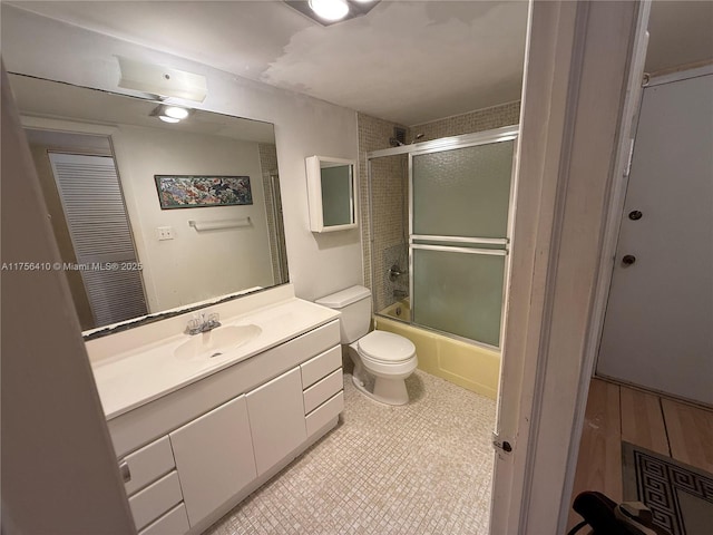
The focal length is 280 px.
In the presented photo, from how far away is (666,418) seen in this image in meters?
1.74

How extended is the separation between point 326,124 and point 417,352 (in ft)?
6.34

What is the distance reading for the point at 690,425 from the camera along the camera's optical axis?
5.52 feet

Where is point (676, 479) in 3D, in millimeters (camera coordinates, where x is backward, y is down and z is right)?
(-1379, 1038, 1566)

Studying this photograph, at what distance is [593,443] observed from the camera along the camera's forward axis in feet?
5.27

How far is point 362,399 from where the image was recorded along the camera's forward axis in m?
2.11

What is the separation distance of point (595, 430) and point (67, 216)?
289 cm

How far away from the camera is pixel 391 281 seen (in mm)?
2809

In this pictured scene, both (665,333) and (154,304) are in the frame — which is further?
(665,333)

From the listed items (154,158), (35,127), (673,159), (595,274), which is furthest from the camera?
(673,159)

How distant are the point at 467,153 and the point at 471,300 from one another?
1.05 metres

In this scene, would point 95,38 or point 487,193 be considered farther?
point 487,193

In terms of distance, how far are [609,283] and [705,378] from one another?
73 centimetres

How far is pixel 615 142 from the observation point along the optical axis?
1.34ft

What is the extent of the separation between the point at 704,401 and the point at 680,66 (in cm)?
205

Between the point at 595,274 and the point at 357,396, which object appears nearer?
the point at 595,274

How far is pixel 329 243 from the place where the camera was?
220cm

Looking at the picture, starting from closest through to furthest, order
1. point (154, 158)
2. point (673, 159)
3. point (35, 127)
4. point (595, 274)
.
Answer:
point (595, 274) < point (35, 127) < point (154, 158) < point (673, 159)

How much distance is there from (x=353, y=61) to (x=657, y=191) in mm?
2007

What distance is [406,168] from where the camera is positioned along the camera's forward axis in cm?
257

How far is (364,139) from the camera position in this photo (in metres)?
2.34

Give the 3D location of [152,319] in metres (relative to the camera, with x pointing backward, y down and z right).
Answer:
(-1.39, 0.26, -1.01)

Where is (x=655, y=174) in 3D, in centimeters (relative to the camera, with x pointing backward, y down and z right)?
(-175, -58, 186)
